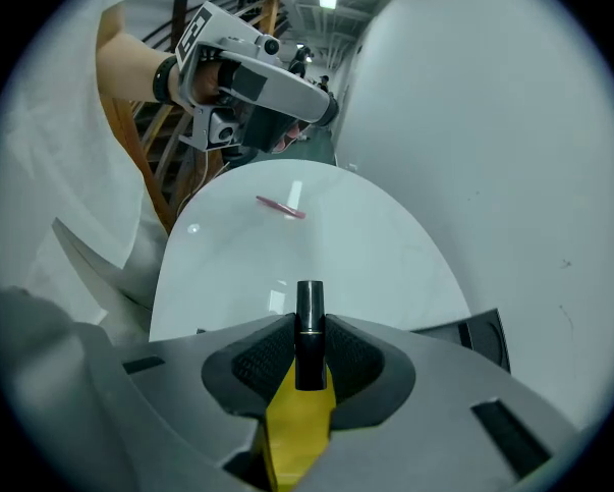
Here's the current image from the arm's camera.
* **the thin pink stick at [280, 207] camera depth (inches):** 11
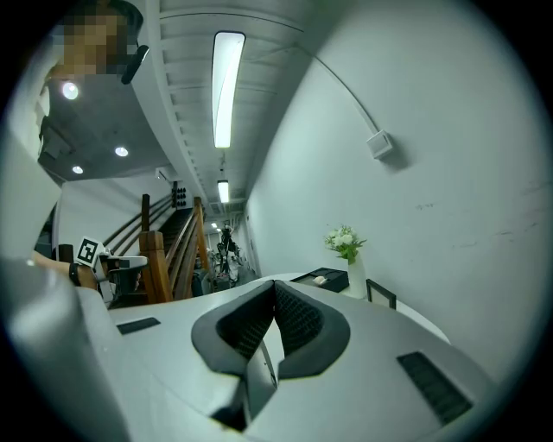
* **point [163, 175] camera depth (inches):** 140
